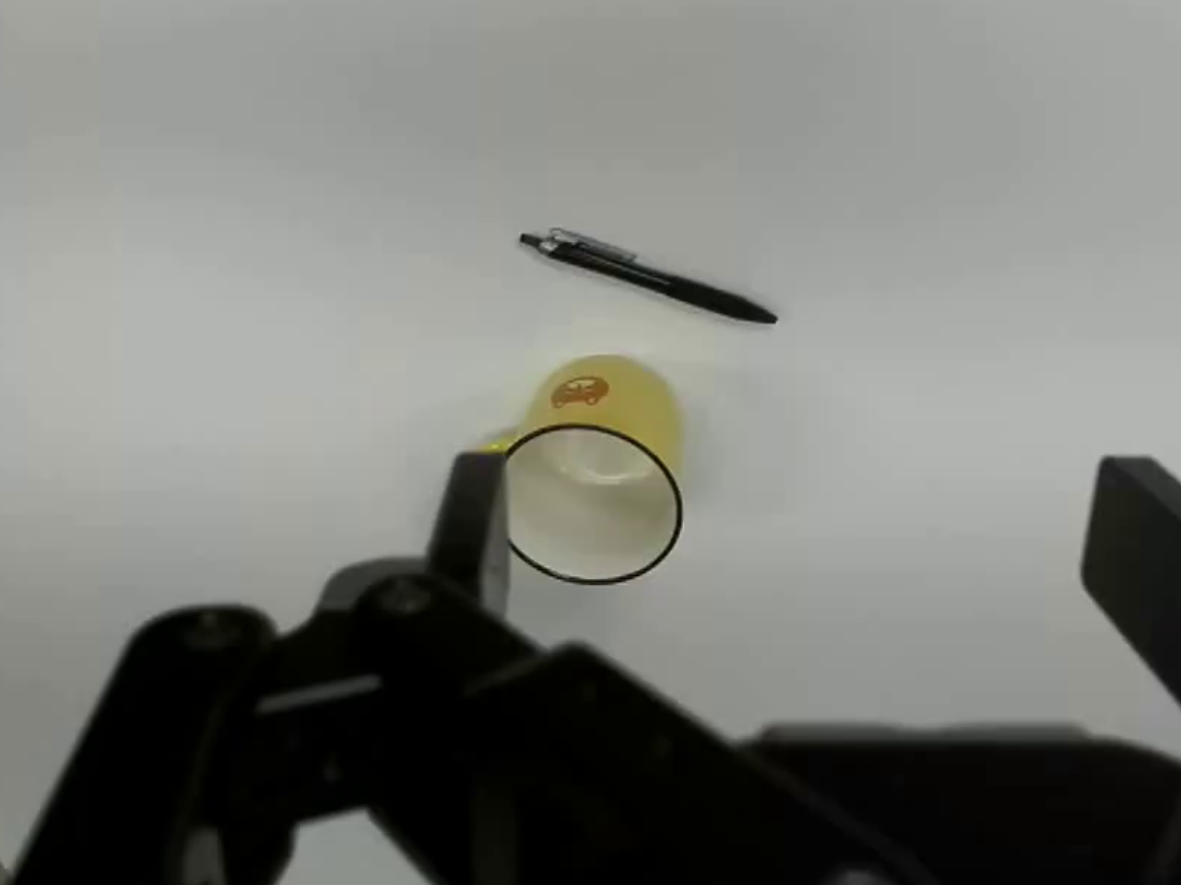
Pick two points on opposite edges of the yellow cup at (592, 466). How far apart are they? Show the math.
Physical size ~ 11.9 cm
Edge pixels: (575, 361), (613, 583)
Size in pixels = sqrt((613 - 575)**2 + (583 - 361)**2) = 225 px
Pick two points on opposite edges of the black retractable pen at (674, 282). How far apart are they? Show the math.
Physical size ~ 13.6 cm
Edge pixels: (526, 233), (775, 316)
Size in pixels = sqrt((775 - 526)**2 + (316 - 233)**2) = 262 px
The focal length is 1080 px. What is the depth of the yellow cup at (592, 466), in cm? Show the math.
Distance from the camera = focal length * physical size / size in pixels = 1080 * 11.9 / 225 = 57.1 cm
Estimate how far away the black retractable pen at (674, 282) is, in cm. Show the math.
Distance from the camera = focal length * physical size / size in pixels = 1080 * 13.6 / 262 = 56.1 cm
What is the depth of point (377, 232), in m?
0.573
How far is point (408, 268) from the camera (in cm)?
58.1
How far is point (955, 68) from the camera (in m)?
0.499
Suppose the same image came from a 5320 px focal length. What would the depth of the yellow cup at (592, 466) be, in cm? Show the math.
Distance from the camera = focal length * physical size / size in pixels = 5320 * 11.9 / 225 = 281.4 cm
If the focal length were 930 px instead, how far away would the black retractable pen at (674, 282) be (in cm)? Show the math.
Distance from the camera = focal length * physical size / size in pixels = 930 * 13.6 / 262 = 48.3 cm
